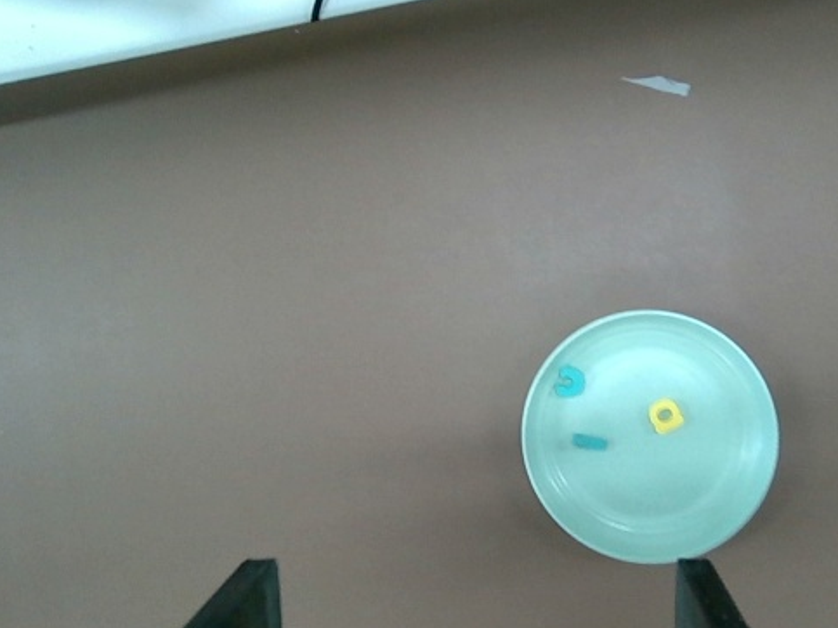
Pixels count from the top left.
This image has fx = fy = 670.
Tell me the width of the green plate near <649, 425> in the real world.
Approximately 197 millimeters.
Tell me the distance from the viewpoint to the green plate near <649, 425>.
Approximately 544 millimeters.
